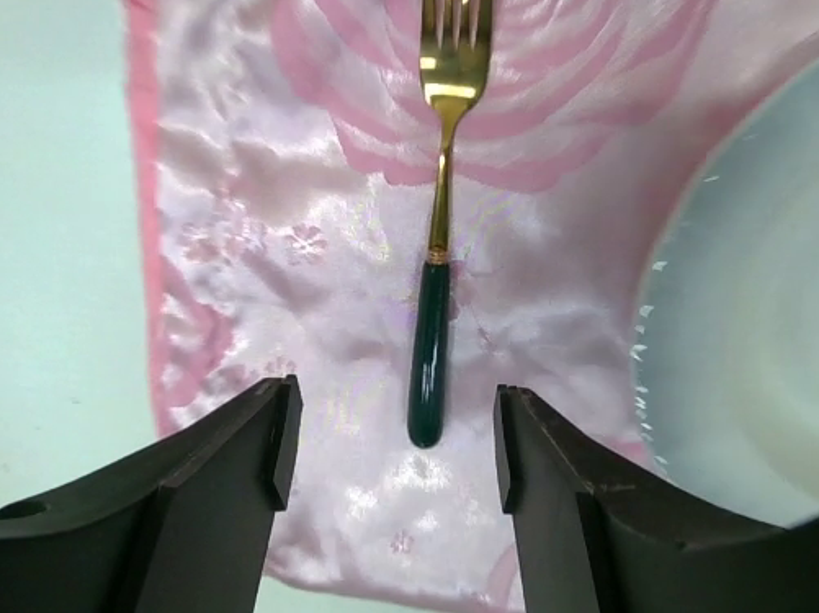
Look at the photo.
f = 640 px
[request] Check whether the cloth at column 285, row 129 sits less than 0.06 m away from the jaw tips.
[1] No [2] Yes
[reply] [1] No
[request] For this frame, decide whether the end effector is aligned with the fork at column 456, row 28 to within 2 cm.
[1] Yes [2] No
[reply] [2] No
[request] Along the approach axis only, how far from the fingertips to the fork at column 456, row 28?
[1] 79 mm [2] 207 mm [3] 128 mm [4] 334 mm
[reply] [3] 128 mm
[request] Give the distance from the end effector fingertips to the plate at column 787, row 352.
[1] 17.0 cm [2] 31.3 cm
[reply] [1] 17.0 cm
